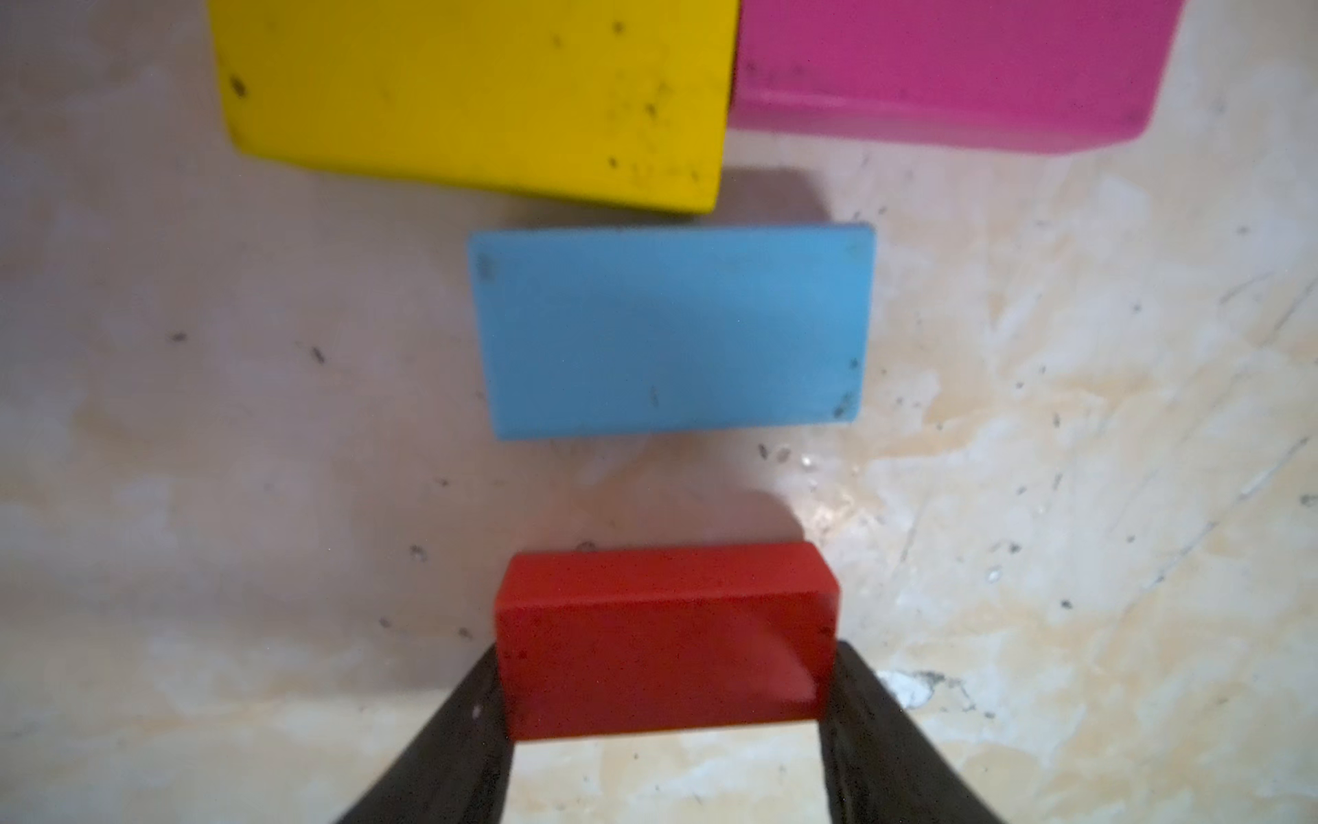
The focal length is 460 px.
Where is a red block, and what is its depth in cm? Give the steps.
Position in the image: (642, 639)
Edge pixels: (496, 648), (836, 634)
Apparent span = √((836 - 496)² + (648 - 634)²) = 340 px
Physical span ≈ 6.0 cm
Depth = focal length × physical span / apparent span = 460 × 6.0 / 340 = 8.1 cm
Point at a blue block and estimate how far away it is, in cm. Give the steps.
Position in the image: (647, 330)
Edge pixels: (480, 336), (868, 321)
Apparent span = √((868 - 480)² + (336 - 321)²) = 388 px
Physical span ≈ 5.7 cm
Depth = focal length × physical span / apparent span = 460 × 5.7 / 388 = 6.8 cm
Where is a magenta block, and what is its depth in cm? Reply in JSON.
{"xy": [1027, 75], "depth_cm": 6.2}
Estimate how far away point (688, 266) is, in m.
0.066
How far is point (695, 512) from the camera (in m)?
0.092
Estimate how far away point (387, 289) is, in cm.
7.6
